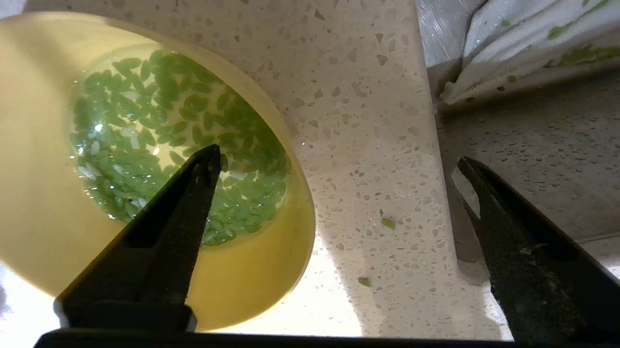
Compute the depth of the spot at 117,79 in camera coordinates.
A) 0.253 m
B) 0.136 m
B
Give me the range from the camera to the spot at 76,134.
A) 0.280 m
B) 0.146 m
B
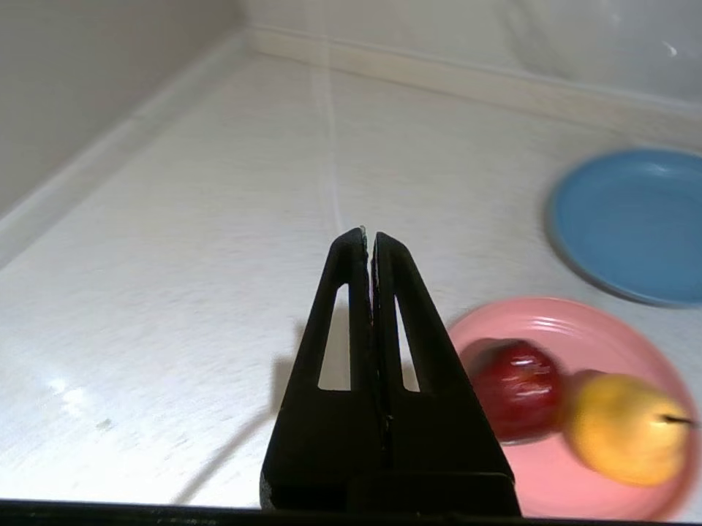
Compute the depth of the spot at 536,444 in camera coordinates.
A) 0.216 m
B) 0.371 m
B
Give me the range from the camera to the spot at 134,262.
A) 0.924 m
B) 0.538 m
B
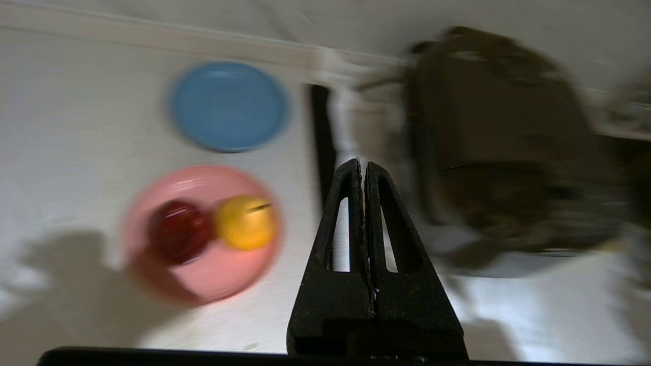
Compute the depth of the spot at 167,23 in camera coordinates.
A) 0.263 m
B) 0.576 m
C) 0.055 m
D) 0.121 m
B
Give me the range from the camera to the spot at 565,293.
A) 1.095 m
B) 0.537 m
B
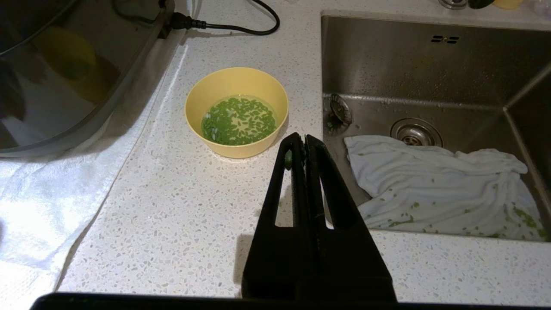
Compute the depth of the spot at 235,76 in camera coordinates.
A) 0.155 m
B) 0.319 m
B
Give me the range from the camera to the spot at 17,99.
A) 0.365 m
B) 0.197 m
B
